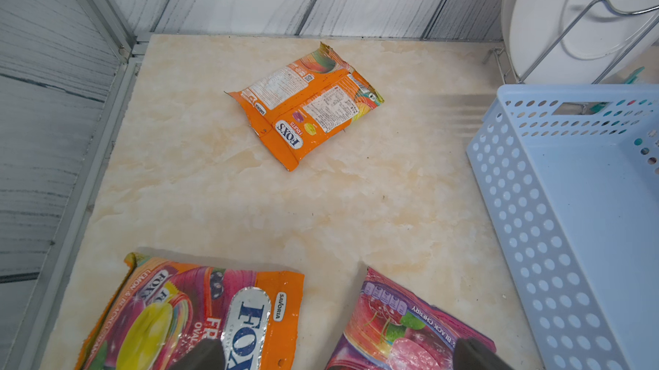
Operator: What 3D move in camera directions (left/right, up/down, forward/back) takes the basket at (571, 150) to the position of the white plate at (544, 12)? Roughly is fine.
Robot: 9 centimetres left, then 13 centimetres up, then 6 centimetres back
Operator: Is the gripper located left or right of the orange bag at (306, 102) in the camera view?
Robot: right
Operator: Does the gripper undershoot the orange bag at (306, 102) with its fingertips when it advances 51 centimetres in its pointing direction? Answer yes or no.
Robot: no
Operator: Which direction on screen, down or up, brings the white plate at (544, 12) to the orange bag at (306, 102)?
Robot: down
